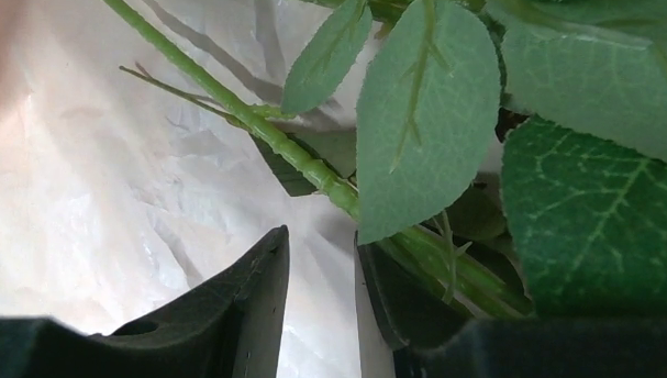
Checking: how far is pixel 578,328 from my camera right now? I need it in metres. ~0.03 metres
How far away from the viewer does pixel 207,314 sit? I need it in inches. ~3 inches
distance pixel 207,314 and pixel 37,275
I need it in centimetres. ~22 centimetres
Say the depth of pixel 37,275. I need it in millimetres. ~257 millimetres
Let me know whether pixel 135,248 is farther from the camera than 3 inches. yes
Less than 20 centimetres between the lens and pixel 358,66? yes
